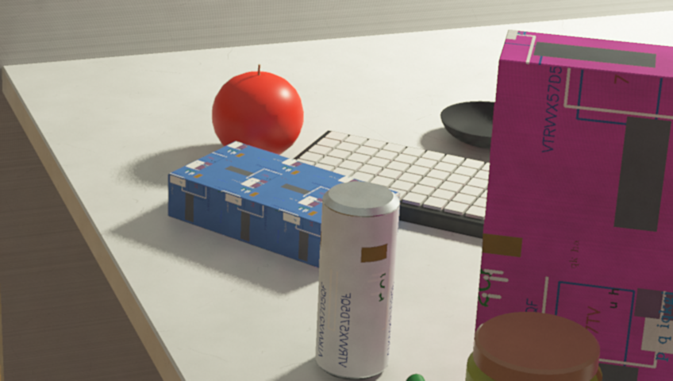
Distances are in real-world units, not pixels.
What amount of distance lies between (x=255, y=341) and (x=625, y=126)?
359 millimetres

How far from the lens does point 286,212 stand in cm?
138.4

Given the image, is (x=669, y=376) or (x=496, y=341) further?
(x=669, y=376)

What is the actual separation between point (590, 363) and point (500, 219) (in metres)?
0.124

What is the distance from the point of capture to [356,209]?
3.839ft

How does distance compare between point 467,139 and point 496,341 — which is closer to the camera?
point 496,341

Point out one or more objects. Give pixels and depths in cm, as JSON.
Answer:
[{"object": "can", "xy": [356, 279], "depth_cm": 118.8}]

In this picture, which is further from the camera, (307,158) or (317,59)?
(317,59)

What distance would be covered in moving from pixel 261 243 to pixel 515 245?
1.202 ft

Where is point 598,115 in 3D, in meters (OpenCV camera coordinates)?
(0.158, -0.045, 1.043)

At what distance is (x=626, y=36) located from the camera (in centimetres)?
195.3

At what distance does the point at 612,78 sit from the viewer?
3.387ft

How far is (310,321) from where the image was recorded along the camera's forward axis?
1.301 metres

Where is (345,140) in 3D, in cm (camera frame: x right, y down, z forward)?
(0.8, -4.6, 158.8)

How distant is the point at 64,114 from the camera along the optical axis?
5.447ft

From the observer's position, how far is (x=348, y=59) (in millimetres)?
1841

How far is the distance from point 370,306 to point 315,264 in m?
0.191

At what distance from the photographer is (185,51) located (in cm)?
183.8
